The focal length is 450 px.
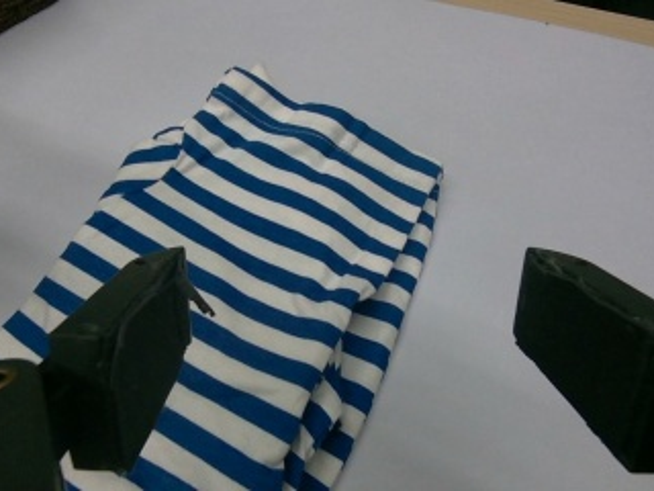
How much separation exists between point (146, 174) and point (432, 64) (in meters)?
0.21

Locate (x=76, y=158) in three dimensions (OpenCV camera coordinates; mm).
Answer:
(-146, -51, 254)

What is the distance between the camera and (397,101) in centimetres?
28.9

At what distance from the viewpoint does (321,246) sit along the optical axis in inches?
7.77

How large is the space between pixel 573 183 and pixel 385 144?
0.361 feet

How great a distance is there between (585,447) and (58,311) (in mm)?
216

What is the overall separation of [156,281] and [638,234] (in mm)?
247

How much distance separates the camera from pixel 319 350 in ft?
0.54

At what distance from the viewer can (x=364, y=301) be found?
0.659 feet

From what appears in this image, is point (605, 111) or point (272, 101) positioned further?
point (605, 111)

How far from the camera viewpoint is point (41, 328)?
178mm

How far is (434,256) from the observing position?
21.9cm

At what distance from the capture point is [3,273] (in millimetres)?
209

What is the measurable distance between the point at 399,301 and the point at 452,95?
16.4 cm

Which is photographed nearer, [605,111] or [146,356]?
[146,356]

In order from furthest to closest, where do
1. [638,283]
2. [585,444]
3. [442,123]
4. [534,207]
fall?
[442,123] > [534,207] > [638,283] > [585,444]

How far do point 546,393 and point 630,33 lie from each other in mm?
319

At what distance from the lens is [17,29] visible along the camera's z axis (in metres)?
0.33

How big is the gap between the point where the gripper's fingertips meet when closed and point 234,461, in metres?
0.09

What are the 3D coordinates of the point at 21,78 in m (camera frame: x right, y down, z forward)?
(-0.211, -0.115, 0.298)

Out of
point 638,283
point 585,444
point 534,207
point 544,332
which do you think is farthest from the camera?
point 534,207

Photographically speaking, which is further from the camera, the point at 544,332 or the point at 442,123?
the point at 442,123

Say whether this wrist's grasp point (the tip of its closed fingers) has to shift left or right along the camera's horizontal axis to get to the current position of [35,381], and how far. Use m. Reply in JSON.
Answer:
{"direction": "left", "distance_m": 0.041}

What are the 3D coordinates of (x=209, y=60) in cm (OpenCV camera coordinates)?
(-8.4, -13.2, 31.3)

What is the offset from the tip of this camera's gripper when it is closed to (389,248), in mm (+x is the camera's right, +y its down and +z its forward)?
(23, -5, 94)

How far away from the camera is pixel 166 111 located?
28.0 centimetres

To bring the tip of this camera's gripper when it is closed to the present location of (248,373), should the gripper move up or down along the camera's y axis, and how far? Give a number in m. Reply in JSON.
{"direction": "down", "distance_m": 0.041}
